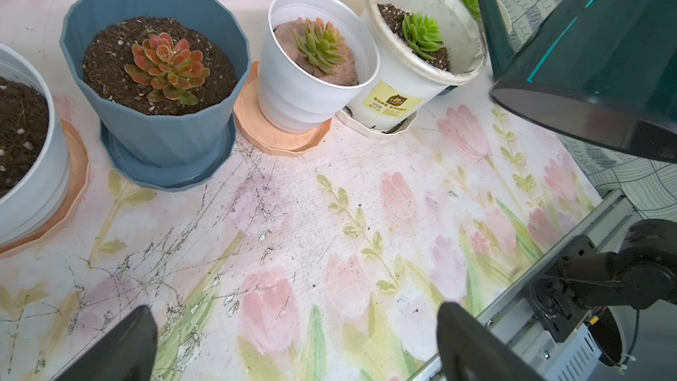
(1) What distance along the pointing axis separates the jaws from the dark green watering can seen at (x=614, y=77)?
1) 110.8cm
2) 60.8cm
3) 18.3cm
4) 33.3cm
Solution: 3
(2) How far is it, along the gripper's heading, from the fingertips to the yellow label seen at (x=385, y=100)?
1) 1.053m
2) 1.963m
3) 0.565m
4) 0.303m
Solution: 4
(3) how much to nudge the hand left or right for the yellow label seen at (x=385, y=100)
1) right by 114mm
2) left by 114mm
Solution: 1
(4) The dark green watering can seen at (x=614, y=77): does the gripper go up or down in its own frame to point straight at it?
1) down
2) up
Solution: 2
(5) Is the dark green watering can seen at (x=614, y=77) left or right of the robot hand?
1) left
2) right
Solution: 2
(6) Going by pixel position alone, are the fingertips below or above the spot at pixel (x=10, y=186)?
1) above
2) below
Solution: 2
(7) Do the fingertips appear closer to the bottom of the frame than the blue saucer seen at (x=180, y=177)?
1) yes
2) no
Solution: 1
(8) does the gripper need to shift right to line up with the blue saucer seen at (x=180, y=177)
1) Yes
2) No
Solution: 2
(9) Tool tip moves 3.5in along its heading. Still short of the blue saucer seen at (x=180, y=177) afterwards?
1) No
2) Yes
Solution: 2
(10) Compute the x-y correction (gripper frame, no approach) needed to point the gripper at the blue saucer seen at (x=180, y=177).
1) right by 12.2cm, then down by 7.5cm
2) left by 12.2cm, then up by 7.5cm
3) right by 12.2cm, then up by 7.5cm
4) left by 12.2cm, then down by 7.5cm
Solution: 4
